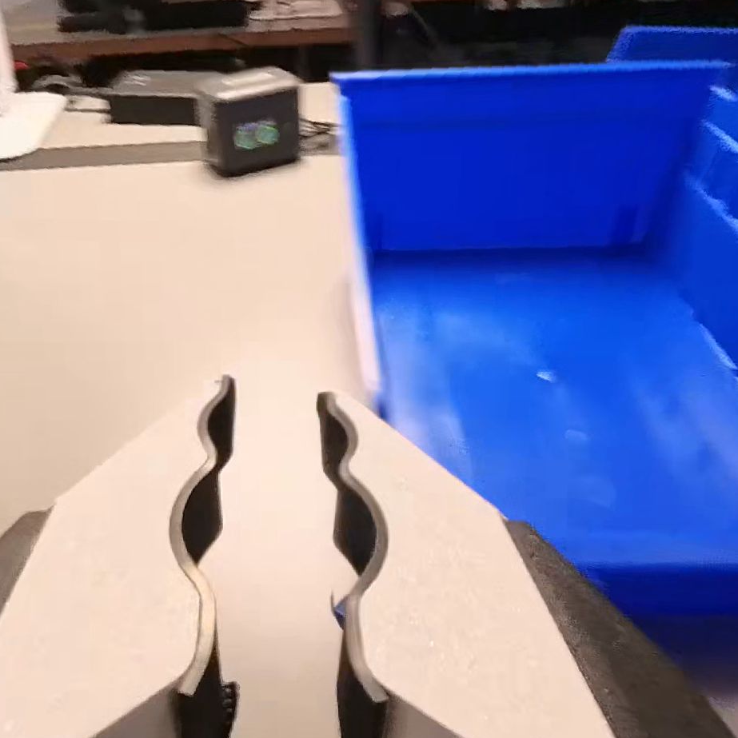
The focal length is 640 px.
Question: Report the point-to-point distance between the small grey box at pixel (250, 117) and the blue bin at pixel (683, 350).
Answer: Approx. 0.345 m.

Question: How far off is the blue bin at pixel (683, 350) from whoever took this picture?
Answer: Approx. 0.370 m.

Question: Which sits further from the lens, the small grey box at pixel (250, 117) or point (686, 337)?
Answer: The small grey box at pixel (250, 117).

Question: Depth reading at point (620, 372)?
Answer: Approx. 0.353 m.

